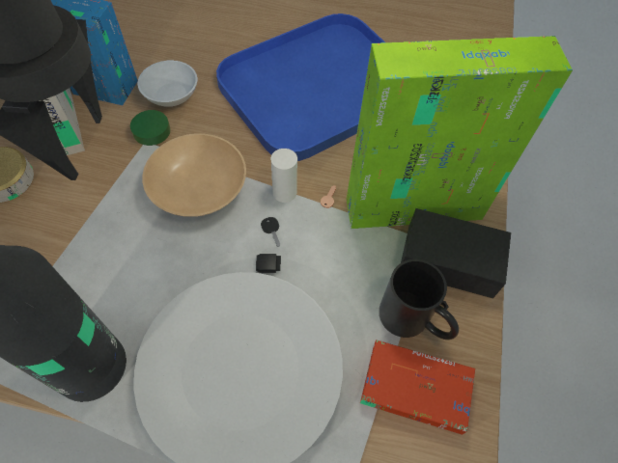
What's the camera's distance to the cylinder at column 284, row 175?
Estimated at 71.8 cm.
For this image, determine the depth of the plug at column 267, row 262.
Somewhere near 71.4 cm.
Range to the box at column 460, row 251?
Close to 68.6 cm.
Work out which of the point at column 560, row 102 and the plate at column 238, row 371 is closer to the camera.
the plate at column 238, row 371
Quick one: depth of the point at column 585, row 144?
It's about 171.1 cm away.
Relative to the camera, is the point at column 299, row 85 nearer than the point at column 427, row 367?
No
